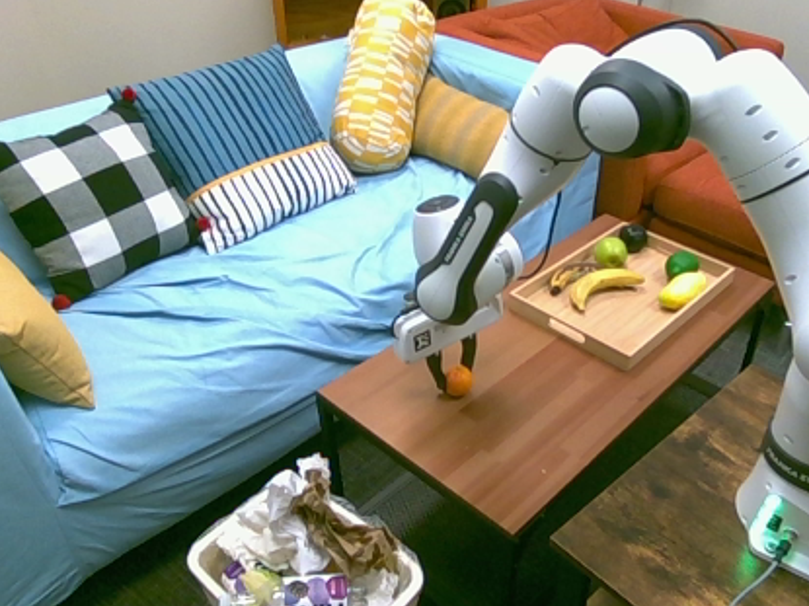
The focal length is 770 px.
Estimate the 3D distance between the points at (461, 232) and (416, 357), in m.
0.30
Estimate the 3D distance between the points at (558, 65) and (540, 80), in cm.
3.1
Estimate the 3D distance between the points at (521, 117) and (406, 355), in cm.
45.0
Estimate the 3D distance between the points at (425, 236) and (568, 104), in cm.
33.8
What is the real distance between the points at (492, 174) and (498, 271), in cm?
17.5
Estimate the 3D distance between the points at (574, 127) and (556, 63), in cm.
7.6
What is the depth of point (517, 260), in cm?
113.9
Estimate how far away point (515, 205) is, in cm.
96.7
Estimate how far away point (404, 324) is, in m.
1.22
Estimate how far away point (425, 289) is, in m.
1.08
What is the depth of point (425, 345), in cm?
124.7
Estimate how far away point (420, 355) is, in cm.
124.8
